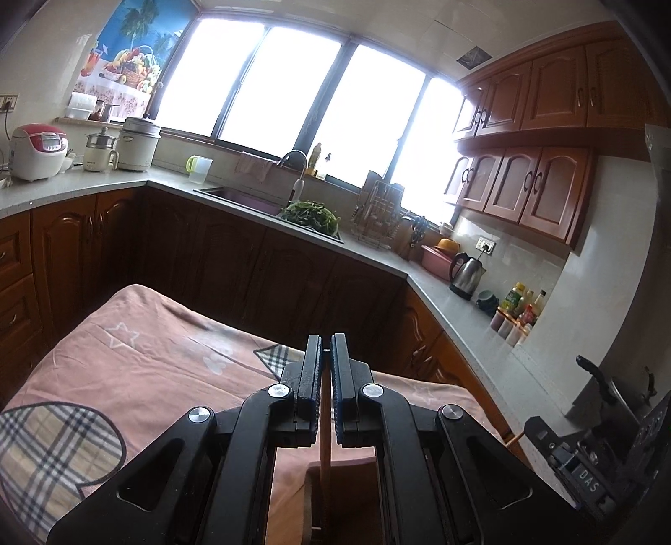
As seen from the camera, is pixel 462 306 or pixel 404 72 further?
pixel 404 72

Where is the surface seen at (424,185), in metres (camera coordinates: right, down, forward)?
(0.780, -0.690, 1.815)

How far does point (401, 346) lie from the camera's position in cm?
105.7

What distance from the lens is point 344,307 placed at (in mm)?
1301

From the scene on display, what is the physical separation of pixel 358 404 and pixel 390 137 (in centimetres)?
200.9

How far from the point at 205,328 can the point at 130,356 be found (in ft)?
0.50

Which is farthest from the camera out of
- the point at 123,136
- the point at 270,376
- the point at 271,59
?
the point at 271,59

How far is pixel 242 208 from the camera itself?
1.16 metres

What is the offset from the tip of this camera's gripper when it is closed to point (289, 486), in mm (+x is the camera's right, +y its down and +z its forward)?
(-37, 204, 87)

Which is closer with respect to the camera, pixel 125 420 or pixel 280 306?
pixel 125 420

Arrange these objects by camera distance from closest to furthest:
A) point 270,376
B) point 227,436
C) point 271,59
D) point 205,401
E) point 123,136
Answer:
point 227,436
point 205,401
point 270,376
point 123,136
point 271,59

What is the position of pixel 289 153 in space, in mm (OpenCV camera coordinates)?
(-209, -757, 1477)

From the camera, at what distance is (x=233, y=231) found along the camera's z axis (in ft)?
3.79

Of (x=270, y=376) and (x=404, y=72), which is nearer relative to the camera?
(x=270, y=376)

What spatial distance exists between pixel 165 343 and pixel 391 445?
0.39 meters

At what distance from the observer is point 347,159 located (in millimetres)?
1746

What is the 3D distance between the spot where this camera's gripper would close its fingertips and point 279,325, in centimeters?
126.0

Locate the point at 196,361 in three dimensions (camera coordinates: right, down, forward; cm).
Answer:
(-19.1, 12.9, 34.2)

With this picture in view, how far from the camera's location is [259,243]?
1179mm

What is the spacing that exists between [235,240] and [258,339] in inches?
32.53

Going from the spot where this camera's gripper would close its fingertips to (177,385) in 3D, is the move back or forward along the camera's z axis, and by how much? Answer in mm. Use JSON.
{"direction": "forward", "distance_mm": 156}

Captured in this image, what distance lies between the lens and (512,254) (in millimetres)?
1189

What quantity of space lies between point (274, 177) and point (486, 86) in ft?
5.12

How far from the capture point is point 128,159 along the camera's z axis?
3.272ft

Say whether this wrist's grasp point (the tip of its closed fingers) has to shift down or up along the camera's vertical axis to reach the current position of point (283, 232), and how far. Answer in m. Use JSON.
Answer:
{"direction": "up", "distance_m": 0.227}

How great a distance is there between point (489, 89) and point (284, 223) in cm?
152.7

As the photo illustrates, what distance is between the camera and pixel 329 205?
1.64m
